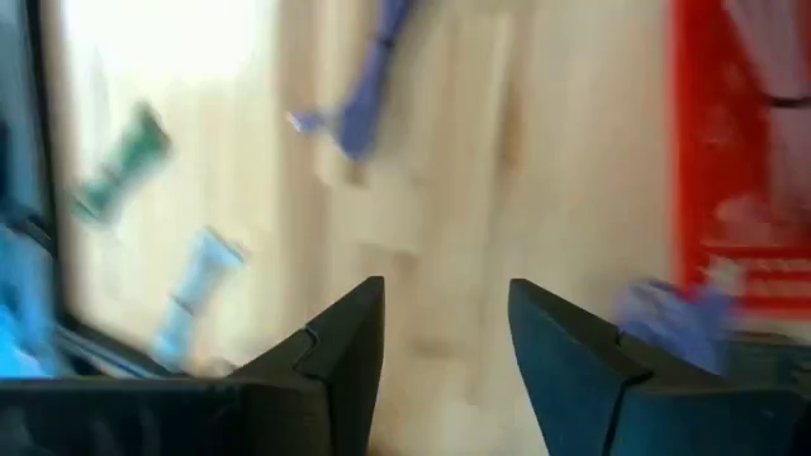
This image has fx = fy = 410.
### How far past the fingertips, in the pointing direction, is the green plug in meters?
~0.298 meters

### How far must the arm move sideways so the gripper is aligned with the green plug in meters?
0.270 meters left

